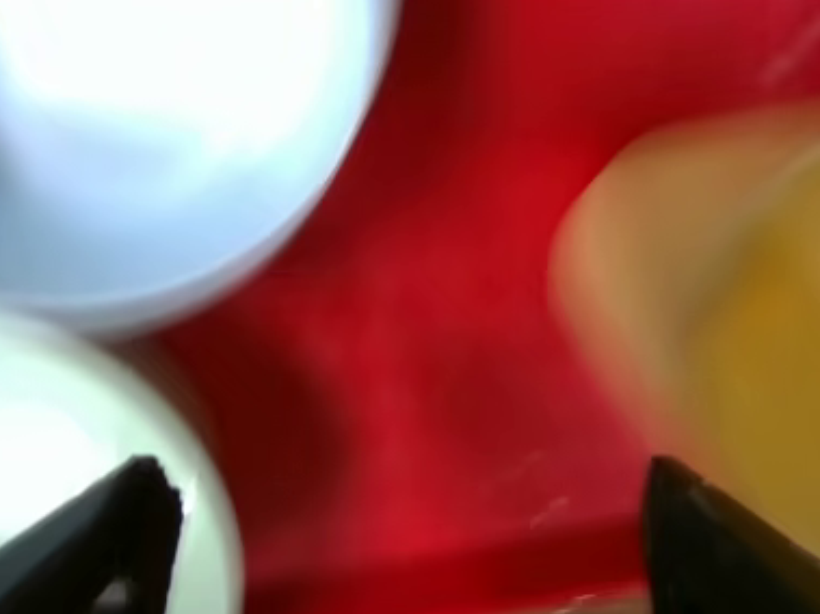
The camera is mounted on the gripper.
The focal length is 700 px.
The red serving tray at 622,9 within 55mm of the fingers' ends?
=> no
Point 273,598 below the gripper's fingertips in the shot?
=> yes
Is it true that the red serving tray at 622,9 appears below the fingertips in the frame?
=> no
